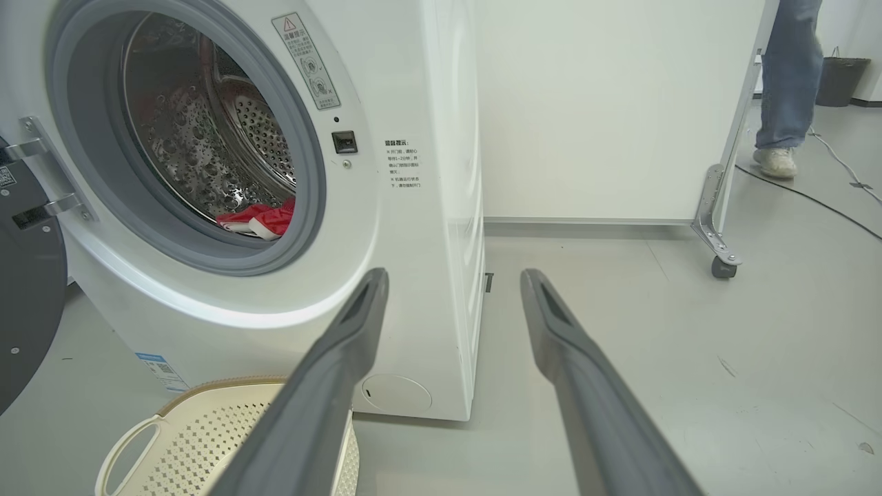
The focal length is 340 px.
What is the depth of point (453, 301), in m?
0.396
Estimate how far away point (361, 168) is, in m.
0.333
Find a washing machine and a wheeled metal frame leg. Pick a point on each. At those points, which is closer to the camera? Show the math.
Washing machine: at (197, 109), depth ≈ 62.4 cm
Wheeled metal frame leg: at (727, 260), depth ≈ 77.1 cm
Compare the depths: 62.4 < 77.1
Closer: washing machine
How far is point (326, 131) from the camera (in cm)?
31.9
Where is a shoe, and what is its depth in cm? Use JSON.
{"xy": [773, 159], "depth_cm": 118.6}
